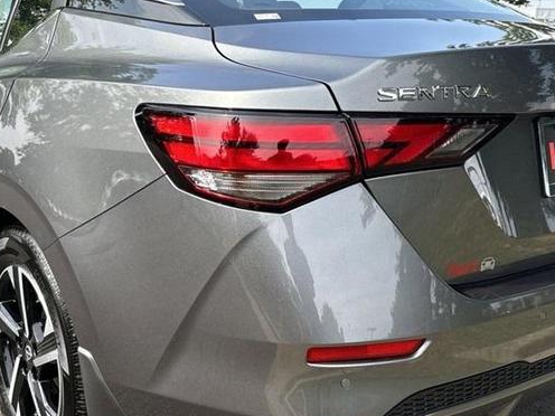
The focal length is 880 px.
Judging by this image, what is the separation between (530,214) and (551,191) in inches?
3.6

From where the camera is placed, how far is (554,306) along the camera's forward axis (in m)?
2.08

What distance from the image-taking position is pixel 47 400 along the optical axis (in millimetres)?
2548

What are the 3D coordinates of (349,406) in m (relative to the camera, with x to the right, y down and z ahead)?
(0.15, 0.43, 1.88)

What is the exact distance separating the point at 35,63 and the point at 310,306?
1186mm

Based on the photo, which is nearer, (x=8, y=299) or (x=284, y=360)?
(x=284, y=360)

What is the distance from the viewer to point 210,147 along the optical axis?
188 centimetres

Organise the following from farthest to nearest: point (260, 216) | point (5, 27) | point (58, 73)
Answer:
1. point (5, 27)
2. point (58, 73)
3. point (260, 216)

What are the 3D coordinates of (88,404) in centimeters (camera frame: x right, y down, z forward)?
(-49, 51, 226)

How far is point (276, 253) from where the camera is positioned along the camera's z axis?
1.83m

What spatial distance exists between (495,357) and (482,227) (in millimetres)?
296

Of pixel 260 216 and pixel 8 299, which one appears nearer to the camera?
pixel 260 216

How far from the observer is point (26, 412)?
2.67 metres

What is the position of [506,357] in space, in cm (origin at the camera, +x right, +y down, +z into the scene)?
(52, 34, 201)

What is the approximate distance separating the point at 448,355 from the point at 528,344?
0.25 m

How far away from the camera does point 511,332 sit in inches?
78.6

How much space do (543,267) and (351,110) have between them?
0.67 meters

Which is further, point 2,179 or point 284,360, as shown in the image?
point 2,179

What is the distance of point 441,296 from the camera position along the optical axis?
74.8 inches

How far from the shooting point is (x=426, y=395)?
193cm

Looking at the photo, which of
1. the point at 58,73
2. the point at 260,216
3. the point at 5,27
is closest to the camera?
the point at 260,216

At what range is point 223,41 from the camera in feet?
6.86

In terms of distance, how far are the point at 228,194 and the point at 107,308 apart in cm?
47
